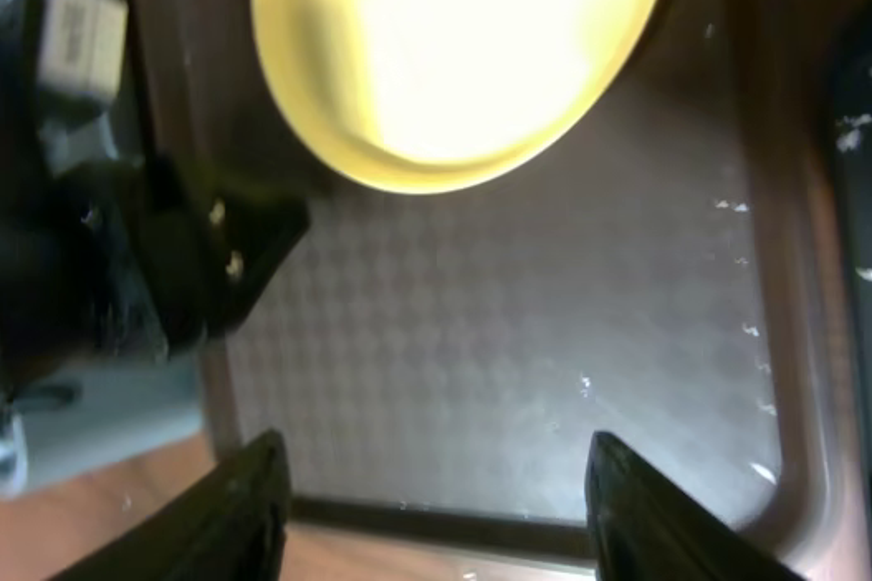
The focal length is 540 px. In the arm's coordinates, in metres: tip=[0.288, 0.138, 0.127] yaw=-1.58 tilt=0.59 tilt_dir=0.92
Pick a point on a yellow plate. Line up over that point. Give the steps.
Yellow plate: at (434, 78)
Spot straight below the gripper: (594, 340)
Gap right in the image ~ -0.070 m
Gap up in the image ~ 0.109 m
Image right, in the arm's axes = (cos(yaw), sin(yaw)) = (cos(-1.58), sin(-1.58)) = (-0.009, -1.000)
Image up, in the arm's axes = (-sin(yaw), cos(yaw)) = (1.000, -0.009)
Move = gap right * image right + gap up * image up = -0.070 * (-0.009, -1.000) + 0.109 * (1.000, -0.009) = (0.110, 0.069) m
Goal = tip + move = (0.288, 0.138) + (0.110, 0.069) = (0.398, 0.207) m
Length of the move = sqrt(0.110**2 + 0.069**2) = 0.130 m
Lined up before the move (within 0.02 m)? 0.130 >= 0.02, so no
